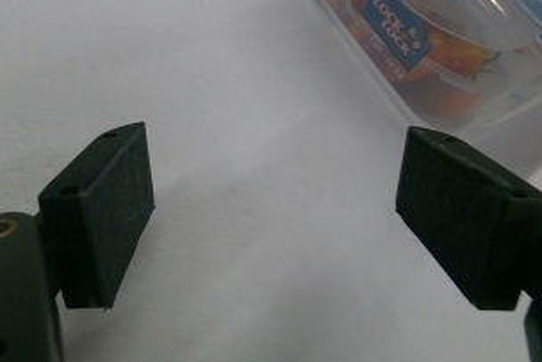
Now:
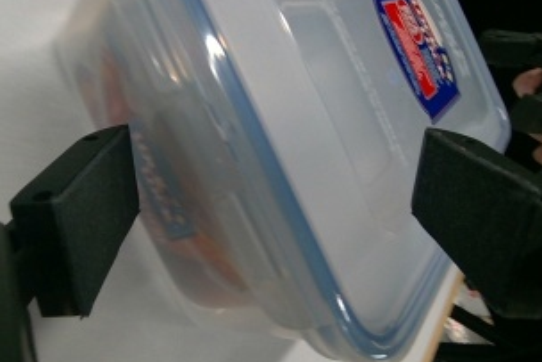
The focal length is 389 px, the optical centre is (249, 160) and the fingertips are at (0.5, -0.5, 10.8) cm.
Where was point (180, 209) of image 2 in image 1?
[416, 35]
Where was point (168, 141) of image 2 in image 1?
out of view
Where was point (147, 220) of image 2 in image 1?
[386, 67]
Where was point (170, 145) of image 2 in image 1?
out of view
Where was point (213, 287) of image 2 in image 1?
[448, 93]
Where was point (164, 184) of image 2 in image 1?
[401, 23]
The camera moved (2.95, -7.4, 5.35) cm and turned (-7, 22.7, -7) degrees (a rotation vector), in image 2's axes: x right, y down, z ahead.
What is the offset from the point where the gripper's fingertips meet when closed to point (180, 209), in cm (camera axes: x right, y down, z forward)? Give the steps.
Same point in image 1: (416, 35)
Lens distortion: small
Corrected for the turn = (416, 35) rotated by (7, -22.7, 7) degrees = (272, 5)
Parallax in y = 5 - 209 = -204 px
Pixels from centre = 5 - 160 = -155 px
Depth = (focal length * move down - pixels from centre * move ahead) / parallax = (389 * (-7.4) - (-155) * 5.35) / (-204) = (-2878.6 - (-829.25)) / (-204) = -2049.35 / (-204) = 10.0 cm
Right of the camera = (x - centre x) * depth / focal length = (180 - 249) * 10.0 / 389 = -1.8 cm
Down from the camera = (y - centre y) * depth / focal length = (209 - 160) * 10.0 / 389 = 1.3 cm
From the fingertips = (right, down, depth) - fingertips = (-1.8, 1.3, 10.0) - (0.5, -0.5, 10.8) = (-2.3, 1.8, -0.8) cm
Would closing now pinch that exact spot? maybe
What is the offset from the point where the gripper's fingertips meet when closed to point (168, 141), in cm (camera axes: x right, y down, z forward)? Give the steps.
Same point in image 1: out of view, so can't triangulate
Depth by eye ≈ 9.2 cm
Right of the camera = (x - centre x) * depth / focal length = (168 - 249) * 9.2 / 389 = -1.9 cm
Down from the camera = (y - centre y) * depth / focal length = (141 - 160) * 9.2 / 389 = -0.4 cm
From the fingertips = (right, down, depth) - fingertips = (-1.9, -0.4, 9.2) - (0.5, -0.5, 10.8) = (-2.4, 0.1, -1.6) cm
Would closing now pinch that exact spot? maybe
